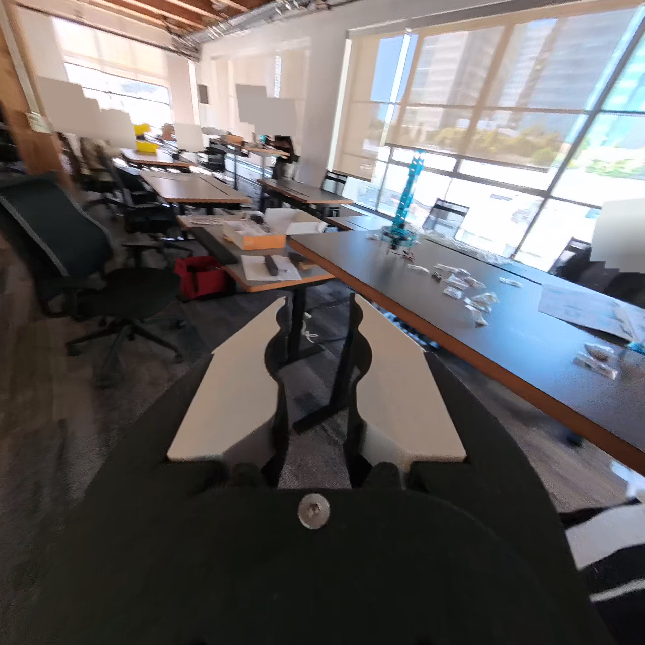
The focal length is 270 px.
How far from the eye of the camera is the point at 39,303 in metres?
1.351

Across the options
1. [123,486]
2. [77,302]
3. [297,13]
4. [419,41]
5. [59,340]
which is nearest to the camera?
[123,486]

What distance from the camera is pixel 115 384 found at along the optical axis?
1.554 metres

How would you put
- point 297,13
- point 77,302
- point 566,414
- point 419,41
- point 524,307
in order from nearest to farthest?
point 566,414 → point 524,307 → point 77,302 → point 419,41 → point 297,13

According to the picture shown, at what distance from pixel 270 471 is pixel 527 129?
437.8 cm

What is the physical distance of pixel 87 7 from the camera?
4.627 m

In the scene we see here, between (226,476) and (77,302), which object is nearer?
(226,476)

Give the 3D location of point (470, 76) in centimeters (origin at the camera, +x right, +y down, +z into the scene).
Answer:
(187.8, -312.8, 343.5)

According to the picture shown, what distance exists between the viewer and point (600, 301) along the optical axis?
771 mm

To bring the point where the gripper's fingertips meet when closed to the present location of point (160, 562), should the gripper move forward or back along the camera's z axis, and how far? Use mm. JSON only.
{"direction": "back", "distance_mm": 109}

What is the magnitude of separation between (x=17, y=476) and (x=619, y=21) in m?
5.408

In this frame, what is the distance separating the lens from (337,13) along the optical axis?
4241 millimetres

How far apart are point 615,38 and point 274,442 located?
4544mm

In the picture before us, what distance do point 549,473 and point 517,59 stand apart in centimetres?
423.5

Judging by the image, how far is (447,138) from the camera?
3.822 meters

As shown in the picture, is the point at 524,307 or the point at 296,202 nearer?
the point at 524,307

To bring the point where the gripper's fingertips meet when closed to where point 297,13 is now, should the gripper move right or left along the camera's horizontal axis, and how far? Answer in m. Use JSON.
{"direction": "left", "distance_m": 0.415}

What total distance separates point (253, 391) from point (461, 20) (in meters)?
5.001

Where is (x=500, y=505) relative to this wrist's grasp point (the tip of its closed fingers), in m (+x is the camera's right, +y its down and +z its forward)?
(0.036, 0.051, -0.099)

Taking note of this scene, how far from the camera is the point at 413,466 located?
0.062m

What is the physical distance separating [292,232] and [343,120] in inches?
175.08

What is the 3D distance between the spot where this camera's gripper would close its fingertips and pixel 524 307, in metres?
0.762

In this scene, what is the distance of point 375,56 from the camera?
4.194m

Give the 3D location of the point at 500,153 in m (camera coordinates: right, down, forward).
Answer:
(2.244, -2.134, 3.407)

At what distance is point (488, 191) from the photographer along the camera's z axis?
362.7cm

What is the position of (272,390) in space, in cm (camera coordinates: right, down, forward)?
(-1.5, 2.0, 8.0)

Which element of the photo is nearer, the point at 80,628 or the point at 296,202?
the point at 80,628
